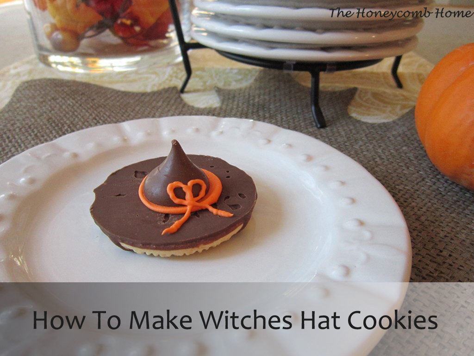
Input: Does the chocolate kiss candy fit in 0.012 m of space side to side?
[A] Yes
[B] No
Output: [B] No
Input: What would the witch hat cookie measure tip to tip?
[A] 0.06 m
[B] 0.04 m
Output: [A] 0.06 m
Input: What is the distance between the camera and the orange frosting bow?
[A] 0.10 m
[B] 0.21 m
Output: [B] 0.21 m
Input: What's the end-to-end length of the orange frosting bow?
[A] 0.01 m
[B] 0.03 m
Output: [B] 0.03 m
